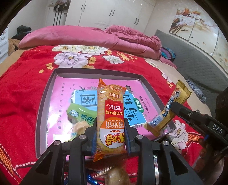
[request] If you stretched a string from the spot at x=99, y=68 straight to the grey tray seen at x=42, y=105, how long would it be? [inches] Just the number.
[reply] 9.7
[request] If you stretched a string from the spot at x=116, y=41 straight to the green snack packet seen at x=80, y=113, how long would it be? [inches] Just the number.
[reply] 23.9
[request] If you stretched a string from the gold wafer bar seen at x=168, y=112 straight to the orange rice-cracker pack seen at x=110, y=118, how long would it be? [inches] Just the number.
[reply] 4.3
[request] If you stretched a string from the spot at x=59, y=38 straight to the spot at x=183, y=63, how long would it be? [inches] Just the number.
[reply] 67.6
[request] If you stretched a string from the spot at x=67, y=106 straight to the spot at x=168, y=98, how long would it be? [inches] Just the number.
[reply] 13.7
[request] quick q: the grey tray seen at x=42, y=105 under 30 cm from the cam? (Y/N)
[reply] Y
